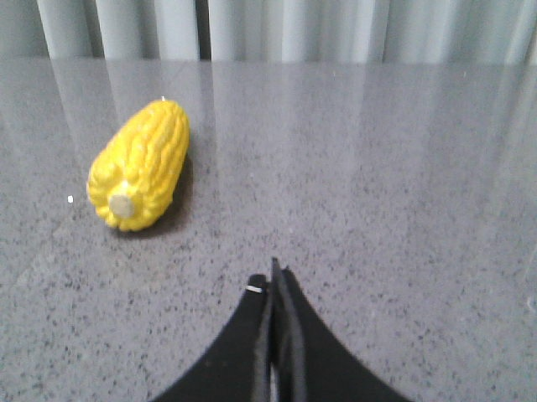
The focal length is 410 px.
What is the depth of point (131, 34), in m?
0.675
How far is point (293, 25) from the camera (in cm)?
64.9
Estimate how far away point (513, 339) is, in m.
0.191
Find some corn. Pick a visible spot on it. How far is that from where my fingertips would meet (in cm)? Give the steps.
Where the fingertips would meet: pixel (276, 304), depth ≈ 11.7 cm
Corn: pixel (135, 173), depth ≈ 23.8 cm
Ahead = object depth - fingertip depth = 23.8 - 11.7 = 12.1 cm
Right of the fingertips ≈ -7.8 cm
Down from the fingertips ≈ -4.2 cm
Total distance = √(ahead² + right² + down²) = √(12.1² + (-7.8)² + (-4.2)²) = 15.0 cm
